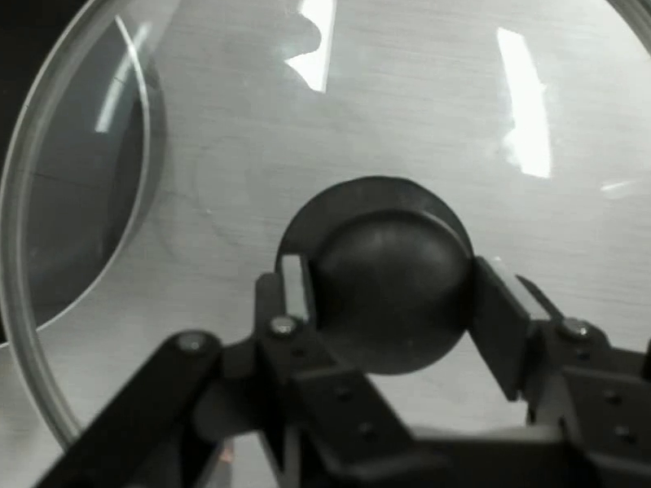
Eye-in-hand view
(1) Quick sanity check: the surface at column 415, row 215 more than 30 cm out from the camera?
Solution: No
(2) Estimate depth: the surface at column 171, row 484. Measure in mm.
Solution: 98
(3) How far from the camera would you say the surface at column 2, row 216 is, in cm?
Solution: 19.7
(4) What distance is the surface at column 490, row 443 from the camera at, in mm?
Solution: 99
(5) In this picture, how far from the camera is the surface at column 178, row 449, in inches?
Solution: 3.9
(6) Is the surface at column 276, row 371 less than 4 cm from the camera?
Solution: No
